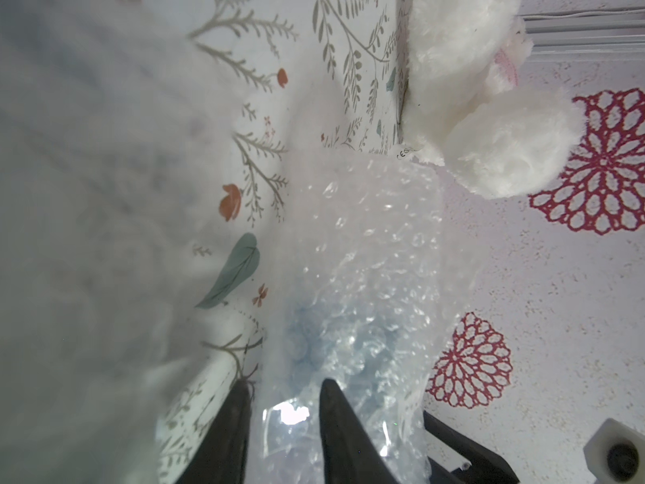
Question: camera to the spot at pixel [313, 131] distance pls
Answer: 0.121 m

Question: camera to the spot at pixel [246, 339] distance pls
Answer: 0.108 m

Question: camera to the spot at pixel [497, 407] distance pls
Answer: 0.520 m

Question: camera to the spot at pixel [123, 106] distance pls
Answer: 0.048 m

Question: camera to the spot at pixel [392, 467] distance pls
Answer: 0.111 m

Question: camera to the spot at pixel [94, 388] distance pls
Answer: 0.054 m

Question: Compute the depth of the spot at pixel [295, 37] in camera coordinates.
Answer: 0.093 m

Question: What distance is there between the spot at pixel [392, 467] and the spot at pixel [246, 339]?
Answer: 0.074 m

